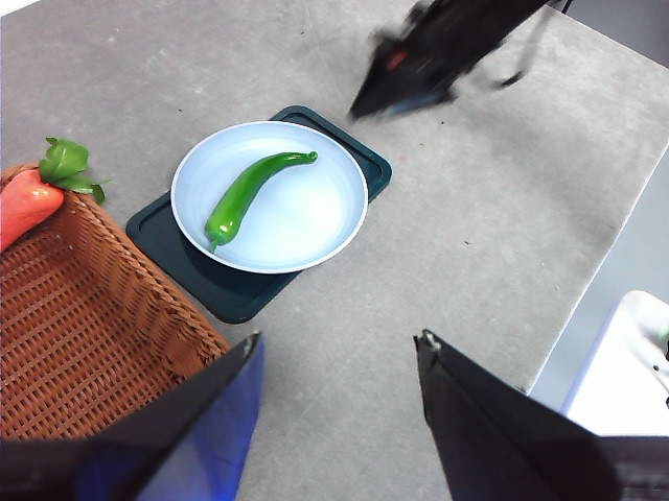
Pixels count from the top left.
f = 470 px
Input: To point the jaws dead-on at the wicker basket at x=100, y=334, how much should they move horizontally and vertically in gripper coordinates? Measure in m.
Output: left 0.207 and down 0.139
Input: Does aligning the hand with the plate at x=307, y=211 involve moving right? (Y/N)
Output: N
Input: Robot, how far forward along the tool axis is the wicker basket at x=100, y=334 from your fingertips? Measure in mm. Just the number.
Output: 243
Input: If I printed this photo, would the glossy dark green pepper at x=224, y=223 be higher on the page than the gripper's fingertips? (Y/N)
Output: Y
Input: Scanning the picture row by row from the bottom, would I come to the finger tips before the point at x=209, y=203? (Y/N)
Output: Y
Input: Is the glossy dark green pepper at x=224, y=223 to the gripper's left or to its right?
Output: left
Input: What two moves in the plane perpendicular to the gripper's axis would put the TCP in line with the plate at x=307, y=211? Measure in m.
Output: left 0.038 and down 0.067
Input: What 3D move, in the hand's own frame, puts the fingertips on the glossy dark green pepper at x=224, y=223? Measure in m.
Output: left 0.115, down 0.066 and forward 0.329
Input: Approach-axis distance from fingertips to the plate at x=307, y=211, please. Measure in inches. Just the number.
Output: 15.0
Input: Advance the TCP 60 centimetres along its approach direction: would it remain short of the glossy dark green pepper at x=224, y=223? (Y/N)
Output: N
